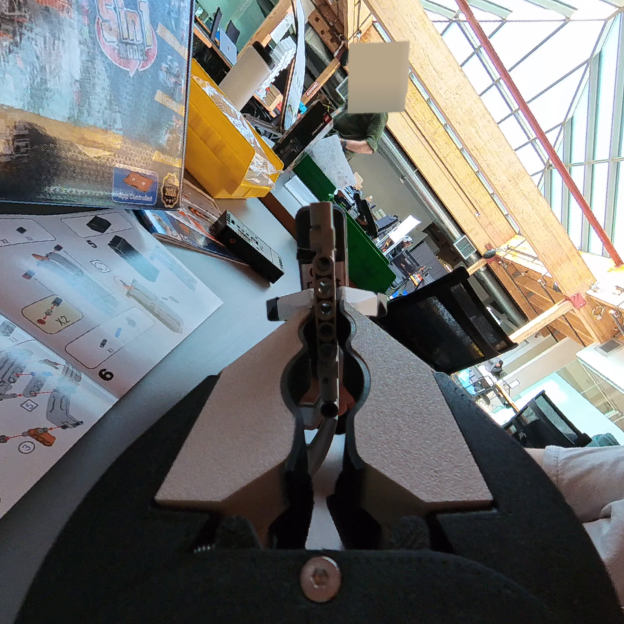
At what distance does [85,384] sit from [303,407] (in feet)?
0.36

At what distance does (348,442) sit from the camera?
0.07 metres

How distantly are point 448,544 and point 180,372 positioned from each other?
23.1cm

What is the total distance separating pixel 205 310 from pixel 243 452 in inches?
10.79

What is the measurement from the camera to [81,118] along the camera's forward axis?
0.23 m

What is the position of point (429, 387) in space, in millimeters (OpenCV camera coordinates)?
(31, 20, 87)

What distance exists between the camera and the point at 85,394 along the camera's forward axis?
17.0 cm

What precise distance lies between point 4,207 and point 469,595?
301 mm

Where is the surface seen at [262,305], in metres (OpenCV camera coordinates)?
(-0.061, -0.005, 0.442)

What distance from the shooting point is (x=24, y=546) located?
0.422 feet

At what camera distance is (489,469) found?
6.5 centimetres

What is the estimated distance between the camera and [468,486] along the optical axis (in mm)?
62

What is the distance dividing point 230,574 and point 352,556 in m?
0.02

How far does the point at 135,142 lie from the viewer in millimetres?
276

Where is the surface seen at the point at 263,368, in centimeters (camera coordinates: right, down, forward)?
(-1.3, 1.7, 9.7)

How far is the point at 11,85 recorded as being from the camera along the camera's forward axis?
188 millimetres

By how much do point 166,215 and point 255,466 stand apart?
384 millimetres

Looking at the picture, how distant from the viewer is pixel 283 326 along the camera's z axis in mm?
117
